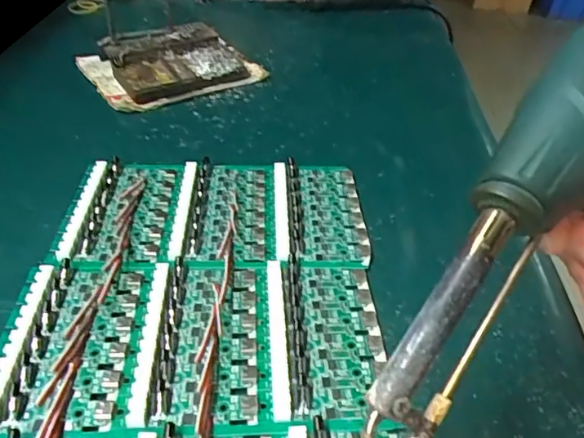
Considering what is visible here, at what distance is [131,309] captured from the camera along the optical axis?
27.9 cm

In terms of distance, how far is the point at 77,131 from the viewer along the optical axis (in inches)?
16.81

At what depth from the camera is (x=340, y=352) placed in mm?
262

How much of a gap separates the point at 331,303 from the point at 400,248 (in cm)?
6.7

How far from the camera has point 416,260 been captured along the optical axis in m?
0.32

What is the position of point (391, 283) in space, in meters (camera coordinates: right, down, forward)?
(0.058, 0.037, 0.305)

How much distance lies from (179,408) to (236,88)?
325 millimetres

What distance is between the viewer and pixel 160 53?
503 mm

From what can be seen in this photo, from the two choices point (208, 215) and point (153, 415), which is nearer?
point (153, 415)

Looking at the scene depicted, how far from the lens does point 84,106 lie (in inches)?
17.87

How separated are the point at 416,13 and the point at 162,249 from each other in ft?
1.64

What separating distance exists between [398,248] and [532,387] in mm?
110

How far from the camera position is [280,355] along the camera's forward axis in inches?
10.09

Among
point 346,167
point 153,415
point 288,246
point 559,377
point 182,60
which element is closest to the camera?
point 153,415

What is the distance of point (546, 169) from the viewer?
7.28 inches

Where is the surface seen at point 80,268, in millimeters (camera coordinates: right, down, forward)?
(-121, 28, 299)

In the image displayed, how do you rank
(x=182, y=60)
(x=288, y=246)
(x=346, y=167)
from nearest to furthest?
(x=288, y=246), (x=346, y=167), (x=182, y=60)

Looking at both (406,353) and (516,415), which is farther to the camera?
(516,415)

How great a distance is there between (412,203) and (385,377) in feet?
0.67

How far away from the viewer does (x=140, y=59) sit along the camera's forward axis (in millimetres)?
493

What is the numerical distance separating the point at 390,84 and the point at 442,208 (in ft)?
0.67

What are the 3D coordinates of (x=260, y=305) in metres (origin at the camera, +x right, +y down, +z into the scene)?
(-0.017, 0.047, 0.284)

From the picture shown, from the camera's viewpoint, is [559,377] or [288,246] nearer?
[559,377]
